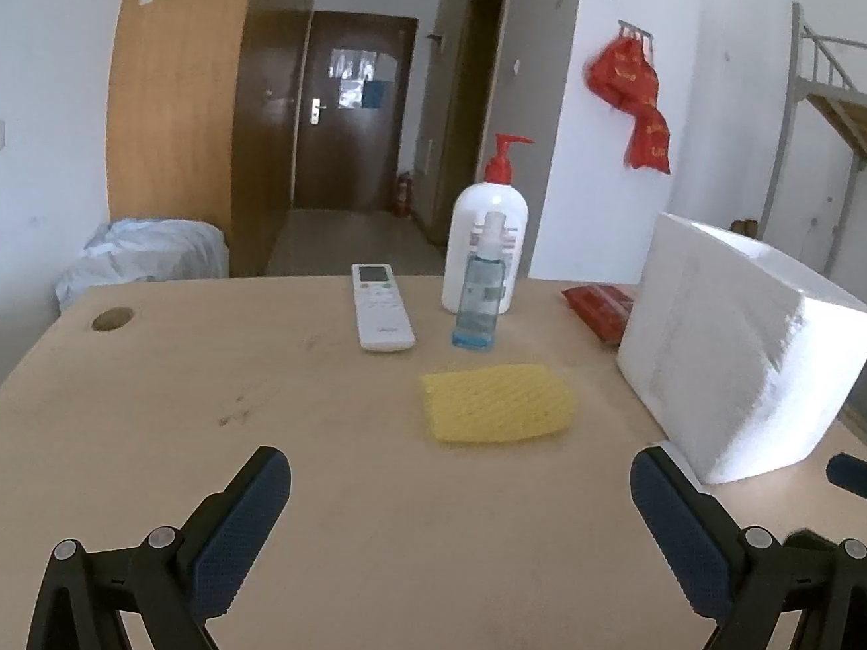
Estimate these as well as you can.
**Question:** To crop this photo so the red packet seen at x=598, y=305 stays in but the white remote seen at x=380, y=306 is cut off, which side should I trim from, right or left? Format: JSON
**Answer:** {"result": "left"}

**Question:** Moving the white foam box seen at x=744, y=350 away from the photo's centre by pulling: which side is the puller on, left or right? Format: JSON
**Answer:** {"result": "right"}

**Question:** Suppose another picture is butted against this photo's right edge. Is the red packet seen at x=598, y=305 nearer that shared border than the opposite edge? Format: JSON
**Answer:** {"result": "yes"}

